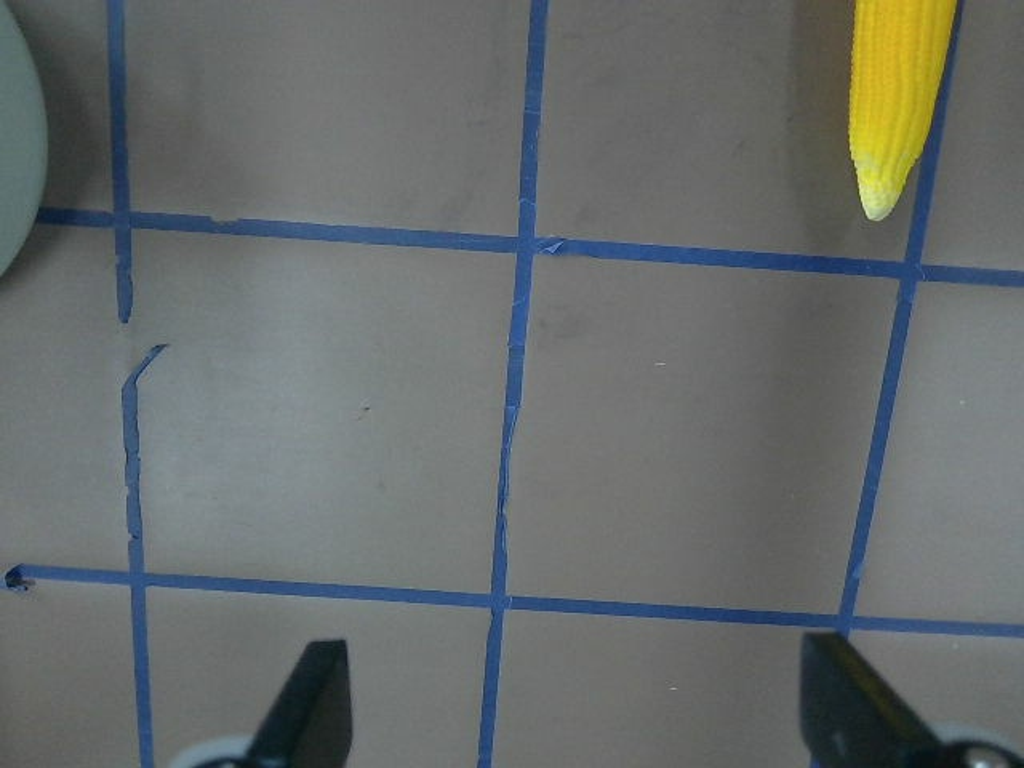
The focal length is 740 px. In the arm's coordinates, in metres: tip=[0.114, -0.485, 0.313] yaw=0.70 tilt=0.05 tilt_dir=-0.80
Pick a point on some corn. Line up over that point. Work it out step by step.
Corn: at (901, 36)
Where the gripper would land: (536, 401)
Offset right in the image ≈ 0.188 m
Offset up in the image ≈ 0.196 m
Image right, in the arm's axes = (cos(yaw), sin(yaw)) = (cos(0.70), sin(0.70)) = (0.765, 0.644)
Image up, in the arm's axes = (-sin(yaw), cos(yaw)) = (-0.644, 0.765)
Move = offset right × image right + offset up × image up = 0.188 × (0.765, 0.644) + 0.196 × (-0.644, 0.765) = (0.018, 0.271) m
Target = tip + move = (0.114, -0.485) + (0.018, 0.271) = (0.132, -0.214) m
Length of the move = √(0.018² + 0.271²) = 0.272 m
Lined up to begin with (within 0.02 m)? 0.272 ≥ 0.02, so no
